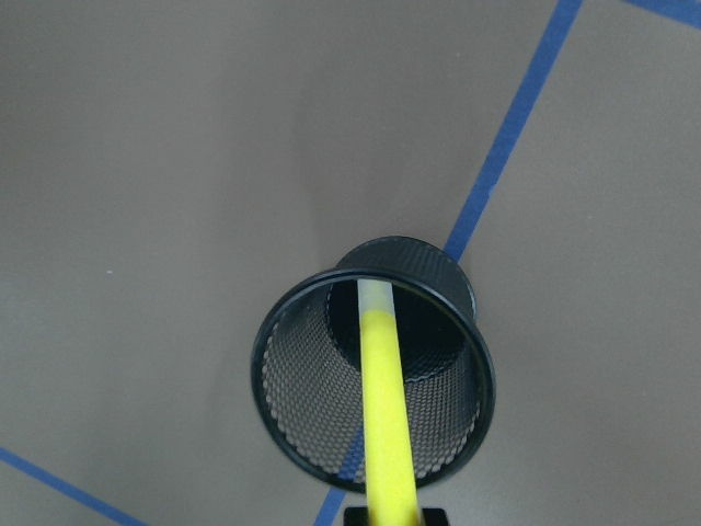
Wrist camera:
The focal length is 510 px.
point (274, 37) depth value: 295 millimeters
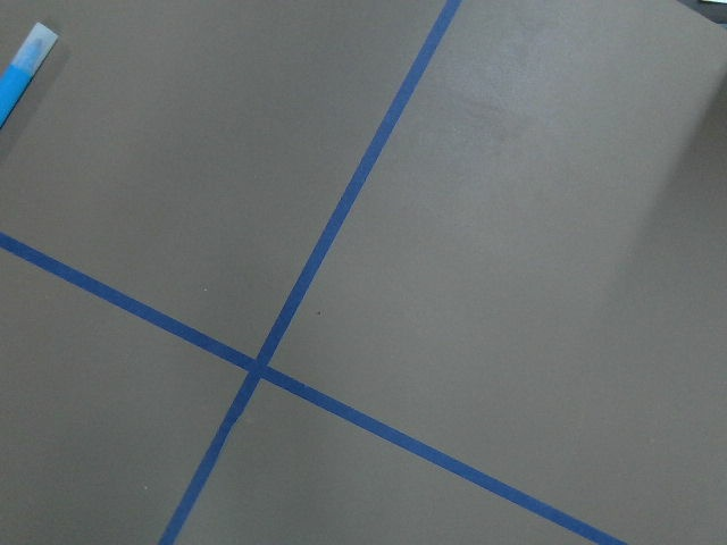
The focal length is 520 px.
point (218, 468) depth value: 387 millimeters
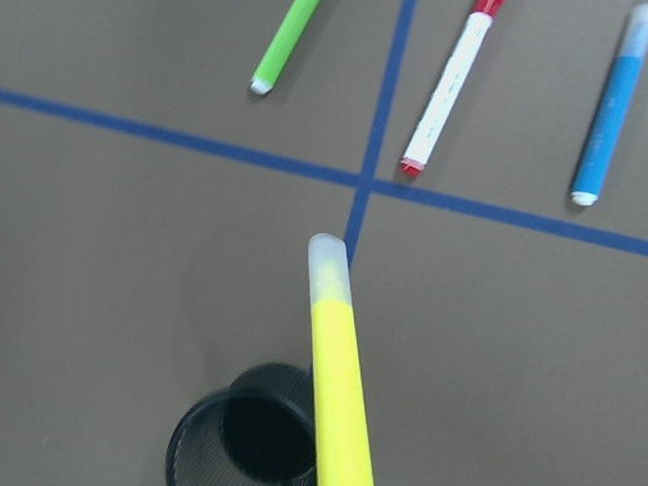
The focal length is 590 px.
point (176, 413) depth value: 411 millimeters
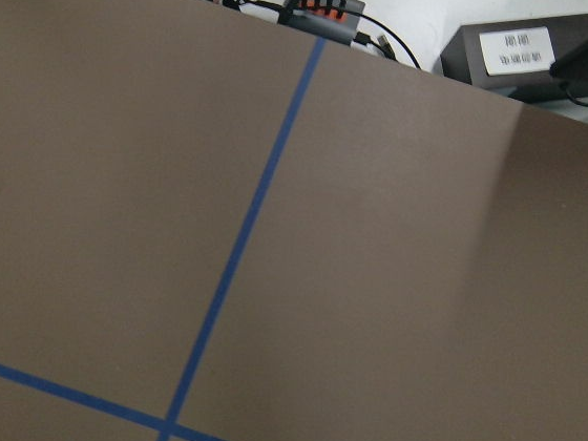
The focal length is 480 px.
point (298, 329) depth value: 433 millimeters
